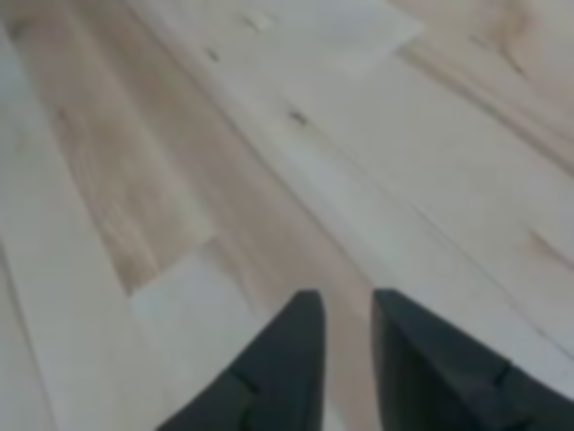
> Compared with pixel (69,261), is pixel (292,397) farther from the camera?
Nope.
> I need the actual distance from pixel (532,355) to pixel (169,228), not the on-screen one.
About 6.0 inches.
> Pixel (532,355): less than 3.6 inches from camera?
Nope.
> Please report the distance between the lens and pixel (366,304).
Roughly 8.3 inches.
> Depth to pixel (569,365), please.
7.0 inches from the camera.
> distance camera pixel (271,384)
Somewhere near 2.8 inches.
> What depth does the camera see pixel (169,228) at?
Its depth is about 10.4 inches.
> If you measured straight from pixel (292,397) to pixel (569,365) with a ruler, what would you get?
Around 5.5 inches.
